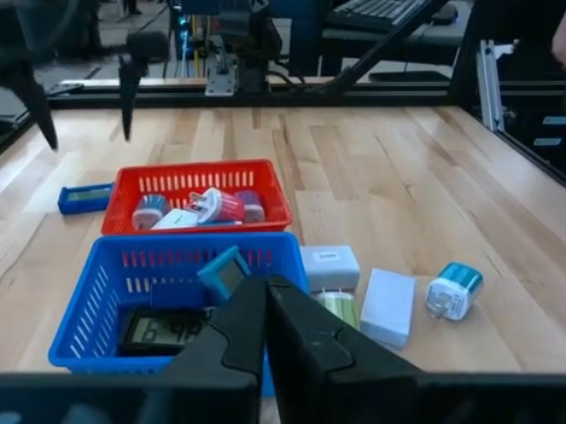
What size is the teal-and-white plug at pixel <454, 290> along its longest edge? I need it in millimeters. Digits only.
46
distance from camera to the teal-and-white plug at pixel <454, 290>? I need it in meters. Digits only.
0.288
